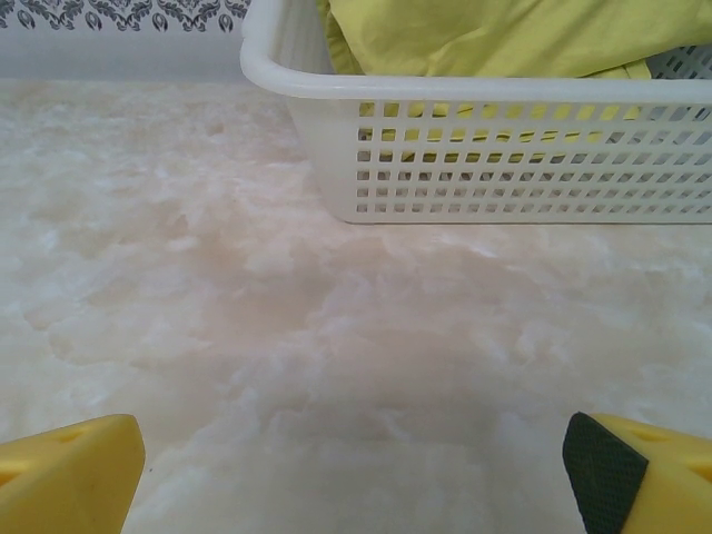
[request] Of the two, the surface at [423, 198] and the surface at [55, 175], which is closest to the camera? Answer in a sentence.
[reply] The surface at [423, 198] is nearer.
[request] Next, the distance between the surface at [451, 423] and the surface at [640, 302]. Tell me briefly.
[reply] Close to 130 mm.
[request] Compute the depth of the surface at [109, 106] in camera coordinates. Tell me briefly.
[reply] Estimated at 370 mm.
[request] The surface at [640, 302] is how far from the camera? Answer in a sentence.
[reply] I'd estimate 231 mm.
